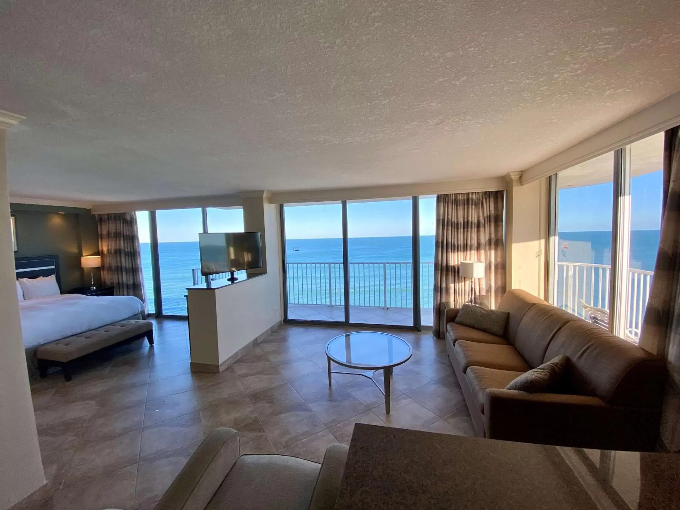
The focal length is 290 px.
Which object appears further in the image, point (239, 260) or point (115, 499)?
point (239, 260)

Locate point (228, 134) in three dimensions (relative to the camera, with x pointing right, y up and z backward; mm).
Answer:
(-759, 821, -1957)

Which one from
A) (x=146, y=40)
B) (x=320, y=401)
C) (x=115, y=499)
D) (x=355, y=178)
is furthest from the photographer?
(x=355, y=178)

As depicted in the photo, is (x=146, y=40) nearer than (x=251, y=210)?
Yes

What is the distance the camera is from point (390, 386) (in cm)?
294

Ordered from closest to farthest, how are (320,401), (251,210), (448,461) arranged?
1. (448,461)
2. (320,401)
3. (251,210)

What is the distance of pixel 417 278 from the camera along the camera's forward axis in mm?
4512

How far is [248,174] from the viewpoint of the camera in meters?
3.27

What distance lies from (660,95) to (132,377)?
16.4 ft

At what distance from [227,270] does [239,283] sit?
9.7 inches

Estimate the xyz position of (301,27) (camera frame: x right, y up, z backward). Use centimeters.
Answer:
(-13, 77, -98)

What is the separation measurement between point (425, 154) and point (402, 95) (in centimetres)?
123

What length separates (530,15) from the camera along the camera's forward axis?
3.11 ft

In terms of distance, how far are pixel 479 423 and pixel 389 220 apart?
3.93 m

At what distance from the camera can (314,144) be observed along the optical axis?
2232mm

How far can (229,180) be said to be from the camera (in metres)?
3.57

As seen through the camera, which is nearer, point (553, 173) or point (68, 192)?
point (553, 173)

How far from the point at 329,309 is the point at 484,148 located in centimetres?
440

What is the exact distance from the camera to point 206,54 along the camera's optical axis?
1.09 metres

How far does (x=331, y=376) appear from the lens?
318 cm

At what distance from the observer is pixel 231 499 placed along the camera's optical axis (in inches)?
47.9

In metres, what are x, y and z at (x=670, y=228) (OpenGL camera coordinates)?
(1.95, 0.16, -1.70)

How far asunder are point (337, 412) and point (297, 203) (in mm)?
3142
